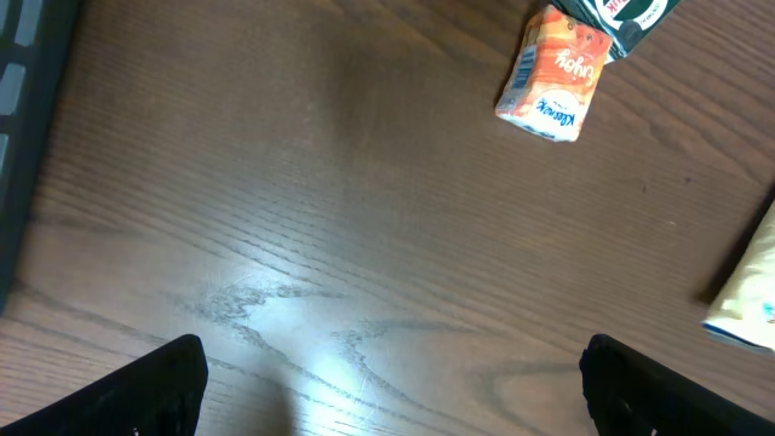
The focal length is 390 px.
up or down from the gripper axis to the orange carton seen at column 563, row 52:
up
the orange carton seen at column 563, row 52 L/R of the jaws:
right
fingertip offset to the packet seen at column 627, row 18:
156 millimeters right, 78 millimeters up, 215 millimeters forward
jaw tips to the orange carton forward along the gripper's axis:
199 millimeters
